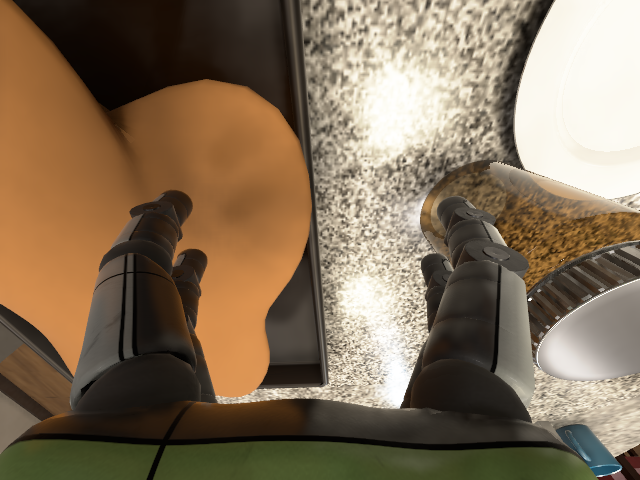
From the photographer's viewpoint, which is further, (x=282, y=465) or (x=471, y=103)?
(x=471, y=103)

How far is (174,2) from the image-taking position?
187 mm

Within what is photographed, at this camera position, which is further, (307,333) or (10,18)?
(307,333)

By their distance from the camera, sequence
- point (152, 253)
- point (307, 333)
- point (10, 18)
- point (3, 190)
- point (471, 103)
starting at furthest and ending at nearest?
point (307, 333) > point (471, 103) > point (3, 190) > point (10, 18) > point (152, 253)

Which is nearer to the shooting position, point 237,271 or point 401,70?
point 237,271

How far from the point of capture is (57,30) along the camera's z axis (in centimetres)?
19.6

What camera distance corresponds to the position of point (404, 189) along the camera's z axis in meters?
0.276

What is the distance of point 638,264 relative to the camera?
0.387 feet

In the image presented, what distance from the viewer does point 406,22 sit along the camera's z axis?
0.199 meters

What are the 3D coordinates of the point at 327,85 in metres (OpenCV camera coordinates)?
(0.007, -0.148, 0.222)

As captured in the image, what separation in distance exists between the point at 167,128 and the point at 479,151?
0.949 feet

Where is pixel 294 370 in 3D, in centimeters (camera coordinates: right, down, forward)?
(-4.8, 24.5, 43.7)

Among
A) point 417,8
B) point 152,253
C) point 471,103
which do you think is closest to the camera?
point 152,253

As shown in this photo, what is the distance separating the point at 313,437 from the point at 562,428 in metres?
0.979

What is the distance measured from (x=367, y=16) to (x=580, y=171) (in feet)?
0.885

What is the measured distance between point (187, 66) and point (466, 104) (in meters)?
0.265

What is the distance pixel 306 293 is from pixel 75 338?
0.803ft

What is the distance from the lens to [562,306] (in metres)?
0.129

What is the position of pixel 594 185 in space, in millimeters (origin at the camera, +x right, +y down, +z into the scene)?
(301, -60, 256)

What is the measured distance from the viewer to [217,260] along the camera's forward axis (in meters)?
0.187

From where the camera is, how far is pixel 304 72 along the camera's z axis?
7.38 inches

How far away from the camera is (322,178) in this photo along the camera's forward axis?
0.884 feet

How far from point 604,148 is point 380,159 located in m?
0.234
